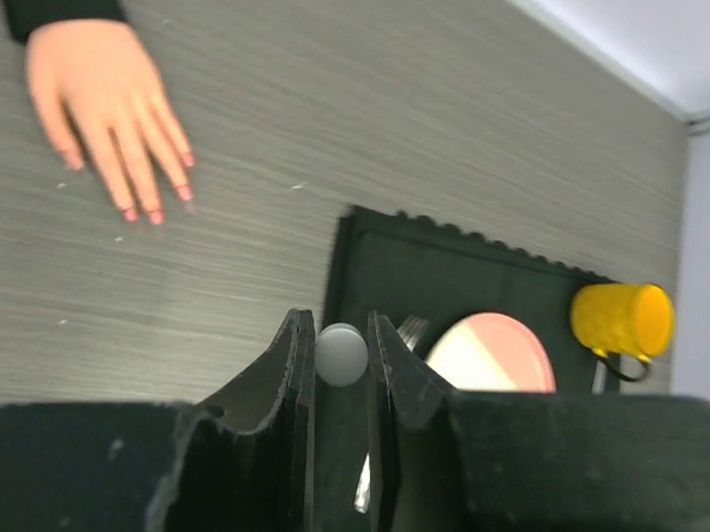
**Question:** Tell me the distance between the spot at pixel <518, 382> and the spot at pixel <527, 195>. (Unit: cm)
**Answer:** ~23.2 cm.

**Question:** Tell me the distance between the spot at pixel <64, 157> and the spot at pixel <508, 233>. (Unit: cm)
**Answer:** ~46.7 cm.

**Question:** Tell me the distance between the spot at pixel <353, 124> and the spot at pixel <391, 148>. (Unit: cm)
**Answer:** ~4.8 cm.

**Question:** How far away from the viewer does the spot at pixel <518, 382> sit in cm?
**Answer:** ~55.4 cm.

